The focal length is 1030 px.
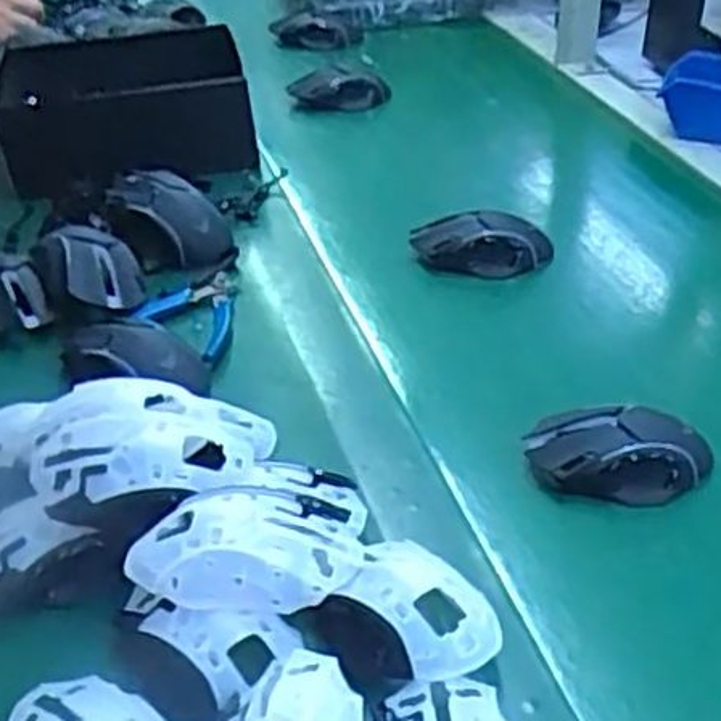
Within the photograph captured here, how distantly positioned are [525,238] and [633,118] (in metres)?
0.392

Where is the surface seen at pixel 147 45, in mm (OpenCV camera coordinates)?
(-217, -321, 1123)

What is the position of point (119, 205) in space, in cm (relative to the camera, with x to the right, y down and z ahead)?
(-19.9, -12.8, 89.9)

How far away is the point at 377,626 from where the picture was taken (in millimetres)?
497

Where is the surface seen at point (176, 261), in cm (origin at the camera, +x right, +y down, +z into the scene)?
(-15.3, -8.1, 89.3)

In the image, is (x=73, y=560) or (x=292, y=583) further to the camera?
(x=73, y=560)

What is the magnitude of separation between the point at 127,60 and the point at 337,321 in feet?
1.496

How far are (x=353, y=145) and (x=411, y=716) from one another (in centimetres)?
89.5

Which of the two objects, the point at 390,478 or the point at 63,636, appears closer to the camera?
the point at 63,636

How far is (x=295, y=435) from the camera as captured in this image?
0.673 meters

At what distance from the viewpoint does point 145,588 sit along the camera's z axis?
0.523 metres

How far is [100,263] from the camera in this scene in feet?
2.663

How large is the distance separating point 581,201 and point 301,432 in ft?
1.583

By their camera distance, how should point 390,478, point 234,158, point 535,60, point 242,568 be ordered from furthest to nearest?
point 535,60 > point 234,158 > point 390,478 > point 242,568

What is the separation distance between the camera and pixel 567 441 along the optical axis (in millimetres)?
619

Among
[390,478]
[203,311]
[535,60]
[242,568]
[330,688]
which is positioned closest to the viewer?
[330,688]

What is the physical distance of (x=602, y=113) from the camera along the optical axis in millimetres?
1164

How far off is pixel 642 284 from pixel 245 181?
390 mm

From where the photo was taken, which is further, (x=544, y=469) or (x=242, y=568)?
(x=544, y=469)

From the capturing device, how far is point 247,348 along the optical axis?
0.771m

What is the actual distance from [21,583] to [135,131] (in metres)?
0.608

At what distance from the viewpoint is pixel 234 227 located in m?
0.931

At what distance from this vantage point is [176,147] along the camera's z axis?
1.062 m
